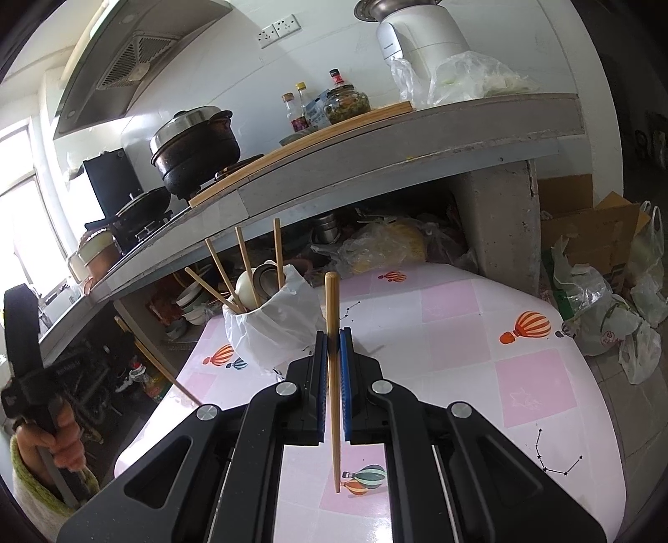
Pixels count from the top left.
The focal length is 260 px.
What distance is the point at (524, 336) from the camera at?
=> Close to 0.274 meters.
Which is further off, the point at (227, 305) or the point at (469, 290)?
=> The point at (469, 290) lies farther out.
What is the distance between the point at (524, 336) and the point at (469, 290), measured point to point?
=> About 0.143 meters, straight-line.
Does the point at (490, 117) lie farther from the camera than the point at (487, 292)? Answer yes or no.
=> no
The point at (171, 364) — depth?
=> Looks like 1.045 meters.
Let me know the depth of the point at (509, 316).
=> The depth is 0.315 meters.
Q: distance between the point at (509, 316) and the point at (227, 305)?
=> Close to 0.408 meters.
